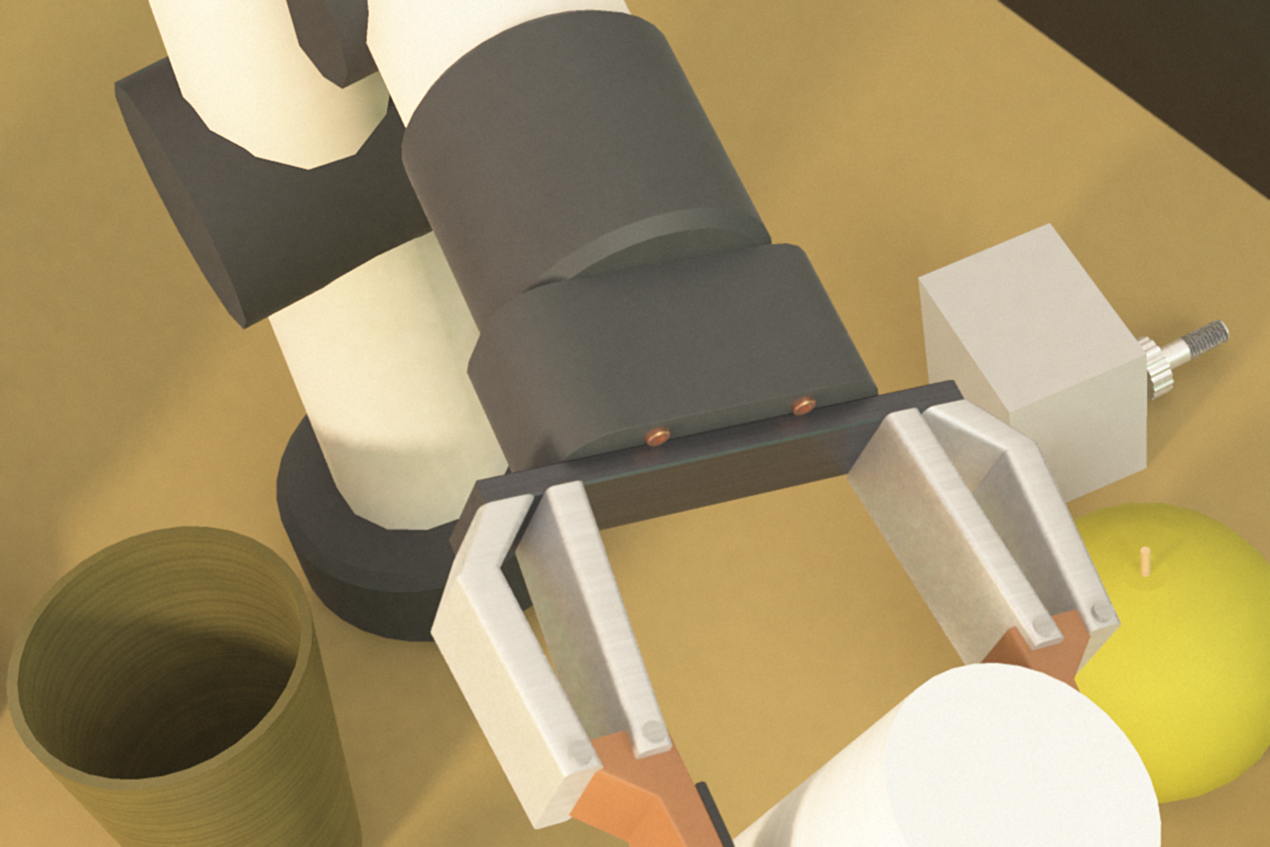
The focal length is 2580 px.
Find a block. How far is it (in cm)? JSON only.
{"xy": [1042, 356], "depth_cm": 76.3}
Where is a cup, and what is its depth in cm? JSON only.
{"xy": [183, 692], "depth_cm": 74.5}
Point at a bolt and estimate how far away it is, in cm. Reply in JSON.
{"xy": [1178, 355], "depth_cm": 81.0}
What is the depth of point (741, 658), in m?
0.780
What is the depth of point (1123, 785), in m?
0.456
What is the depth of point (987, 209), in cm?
87.8
